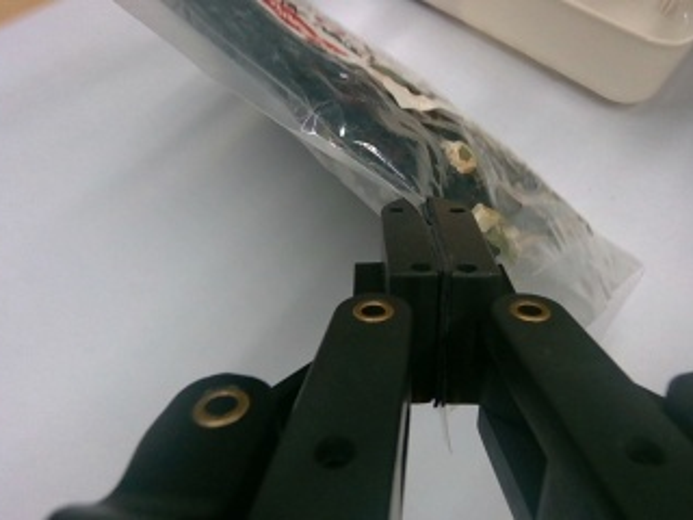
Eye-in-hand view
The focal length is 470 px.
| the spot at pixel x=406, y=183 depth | 14.7 cm |
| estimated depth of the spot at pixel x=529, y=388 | 6.3 cm |
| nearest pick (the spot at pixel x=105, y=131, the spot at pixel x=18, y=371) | the spot at pixel x=18, y=371 |
